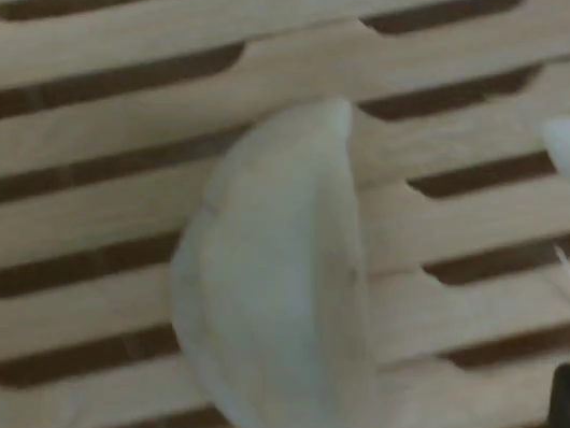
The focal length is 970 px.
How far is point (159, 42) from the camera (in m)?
0.16
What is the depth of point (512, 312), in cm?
16.0
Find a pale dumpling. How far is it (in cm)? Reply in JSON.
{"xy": [267, 270], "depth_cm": 14.8}
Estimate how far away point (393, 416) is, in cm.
15.8
